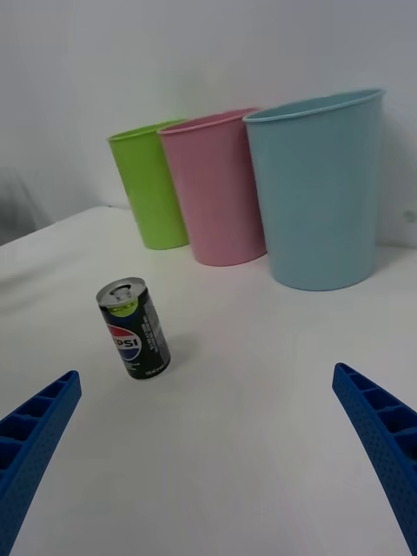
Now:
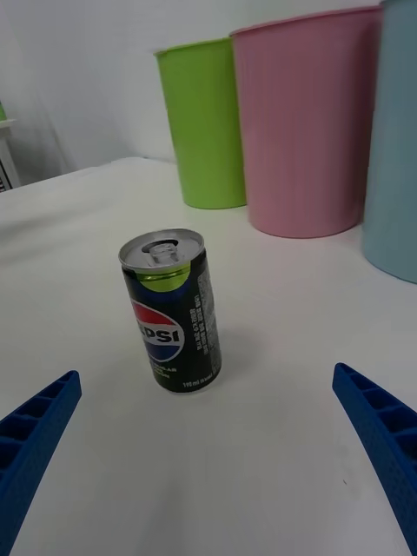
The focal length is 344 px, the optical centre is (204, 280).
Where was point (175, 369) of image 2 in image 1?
[138, 363]
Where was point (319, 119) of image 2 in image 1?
[224, 185]
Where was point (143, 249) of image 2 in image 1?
[110, 293]
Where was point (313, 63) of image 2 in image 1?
[212, 152]
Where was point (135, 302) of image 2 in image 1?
[109, 325]
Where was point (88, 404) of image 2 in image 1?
[86, 395]
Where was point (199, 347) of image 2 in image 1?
[151, 348]
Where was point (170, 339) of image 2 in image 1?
[132, 344]
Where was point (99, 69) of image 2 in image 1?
[62, 136]
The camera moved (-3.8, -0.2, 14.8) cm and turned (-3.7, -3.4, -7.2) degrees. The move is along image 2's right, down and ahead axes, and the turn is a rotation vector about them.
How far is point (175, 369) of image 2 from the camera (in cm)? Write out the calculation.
In image 1: (138, 363)
Lens distortion: small
With the camera's turn undone = (138, 363) rotated by (3.7, 3.4, 7.2) degrees = (151, 332)
Shift in y = 332 - 369 = -37 px
Pixels from centre = 332 - 280 = 52 px
Depth = (focal length * move down - pixels from centre * move ahead) / shift = (344 * (-0.2) - 52 * 14.8) / (-37) = (-68.8 - 769.6) / (-37) = -838.4 / (-37) = 22.7 cm
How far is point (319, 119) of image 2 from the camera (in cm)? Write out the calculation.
In image 1: (224, 185)
Lens distortion: small
With the camera's turn undone = (224, 185) rotated by (3.7, 3.4, 7.2) degrees = (259, 165)
Shift in x = 259 - 319 = -60 px
Pixels from centre = 259 - 204 = 55 px
Depth = (focal length * move right - pixels from centre * move ahead) / shift = (344 * (-3.8) - 55 * 14.8) / (-60) = (-1307.2 - 814) / (-60) = -2121.2 / (-60) = 35.4 cm
